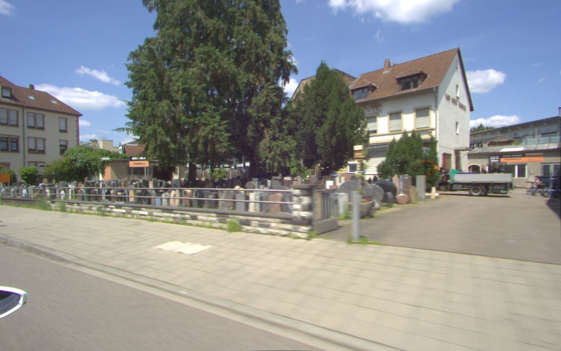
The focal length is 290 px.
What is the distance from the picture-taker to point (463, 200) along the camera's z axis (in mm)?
13792

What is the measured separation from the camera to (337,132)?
55.4 ft

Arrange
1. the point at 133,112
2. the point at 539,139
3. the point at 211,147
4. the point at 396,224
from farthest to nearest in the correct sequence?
the point at 539,139 → the point at 133,112 → the point at 211,147 → the point at 396,224

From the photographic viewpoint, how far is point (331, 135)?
57.5ft

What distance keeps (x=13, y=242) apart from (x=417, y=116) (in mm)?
26010

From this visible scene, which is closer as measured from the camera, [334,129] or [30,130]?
[334,129]

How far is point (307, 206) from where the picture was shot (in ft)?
20.5

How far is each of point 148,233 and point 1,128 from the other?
45645 millimetres

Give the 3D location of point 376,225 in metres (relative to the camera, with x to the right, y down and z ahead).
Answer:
(2.53, 1.13, 7.62)

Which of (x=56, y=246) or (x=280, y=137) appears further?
(x=280, y=137)

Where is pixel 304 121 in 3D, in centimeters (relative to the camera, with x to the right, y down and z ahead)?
(155, -372, 1863)

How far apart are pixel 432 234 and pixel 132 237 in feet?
23.0

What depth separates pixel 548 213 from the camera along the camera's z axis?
906 cm

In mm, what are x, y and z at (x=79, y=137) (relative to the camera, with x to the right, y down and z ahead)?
(-32298, -6726, 46110)

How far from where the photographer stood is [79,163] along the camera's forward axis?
32164mm

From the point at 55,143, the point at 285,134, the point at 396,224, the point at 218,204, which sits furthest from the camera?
the point at 55,143

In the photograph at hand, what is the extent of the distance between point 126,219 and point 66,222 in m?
1.87

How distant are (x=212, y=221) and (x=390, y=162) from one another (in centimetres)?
1190

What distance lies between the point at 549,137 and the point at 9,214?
46.3 meters

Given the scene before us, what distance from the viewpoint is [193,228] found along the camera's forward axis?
25.5ft

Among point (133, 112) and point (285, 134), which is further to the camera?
point (285, 134)

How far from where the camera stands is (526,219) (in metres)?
7.91

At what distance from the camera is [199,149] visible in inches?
511
